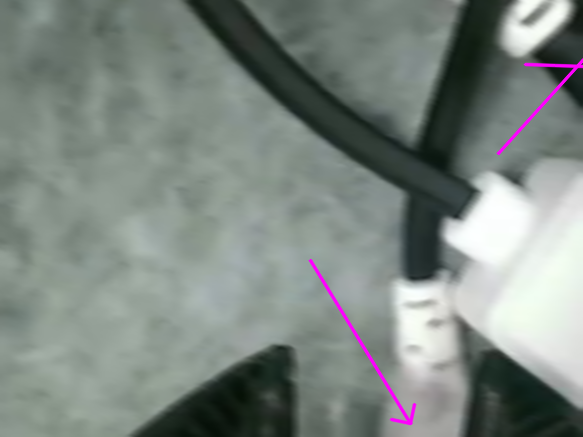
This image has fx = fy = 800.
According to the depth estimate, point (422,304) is 13.5cm from the camera.
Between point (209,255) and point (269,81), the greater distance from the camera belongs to point (209,255).
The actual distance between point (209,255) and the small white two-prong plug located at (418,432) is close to 5.1cm.
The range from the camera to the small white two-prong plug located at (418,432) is 14.4cm.
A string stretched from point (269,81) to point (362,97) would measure 2.0cm.
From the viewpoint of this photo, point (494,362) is 12.9cm away.
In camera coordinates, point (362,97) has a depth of 12.5cm.
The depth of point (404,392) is 14.2cm.
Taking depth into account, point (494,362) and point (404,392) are 2.0cm apart.
